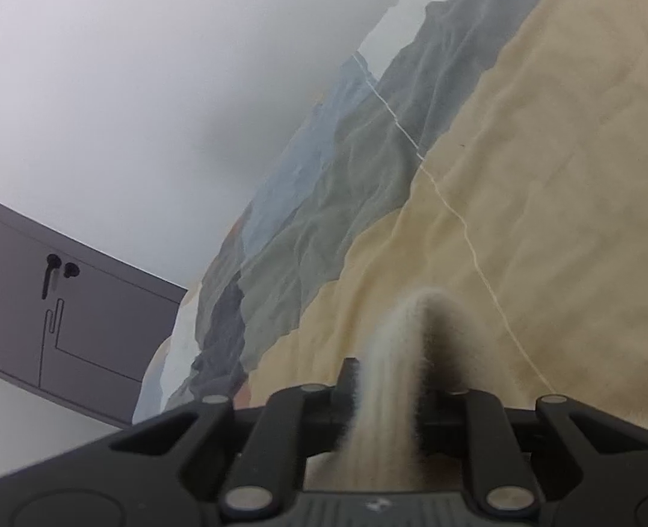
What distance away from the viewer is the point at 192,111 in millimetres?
1004

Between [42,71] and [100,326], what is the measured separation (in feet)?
2.964

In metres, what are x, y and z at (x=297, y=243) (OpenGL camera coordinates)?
(-0.024, 0.018, -0.414)

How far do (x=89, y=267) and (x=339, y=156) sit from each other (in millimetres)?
1172

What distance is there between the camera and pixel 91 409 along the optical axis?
1.833 metres

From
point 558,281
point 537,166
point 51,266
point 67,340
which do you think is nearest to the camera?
point 558,281

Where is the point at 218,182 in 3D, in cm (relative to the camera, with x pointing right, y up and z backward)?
(-27.6, 20.9, -113.5)

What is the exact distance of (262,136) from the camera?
3.474ft

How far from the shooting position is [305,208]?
43.2cm

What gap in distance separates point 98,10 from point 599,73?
1037 mm

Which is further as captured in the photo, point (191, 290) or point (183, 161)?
point (183, 161)

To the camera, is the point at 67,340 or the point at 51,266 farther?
the point at 67,340

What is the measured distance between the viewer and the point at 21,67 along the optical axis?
86.7 cm

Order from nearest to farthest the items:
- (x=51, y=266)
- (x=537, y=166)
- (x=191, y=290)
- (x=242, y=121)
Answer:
(x=537, y=166), (x=191, y=290), (x=242, y=121), (x=51, y=266)

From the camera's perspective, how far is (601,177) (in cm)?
15.5

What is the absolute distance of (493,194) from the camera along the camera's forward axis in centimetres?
20.8

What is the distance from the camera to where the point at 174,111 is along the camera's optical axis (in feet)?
3.281

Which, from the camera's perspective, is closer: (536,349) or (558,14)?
(536,349)

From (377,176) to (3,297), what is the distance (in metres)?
1.616

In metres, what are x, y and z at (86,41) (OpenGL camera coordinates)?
(-0.570, 0.511, -0.858)

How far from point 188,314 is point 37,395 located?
5.216ft

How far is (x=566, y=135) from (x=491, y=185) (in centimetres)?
4.7

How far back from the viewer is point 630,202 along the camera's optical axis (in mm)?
139
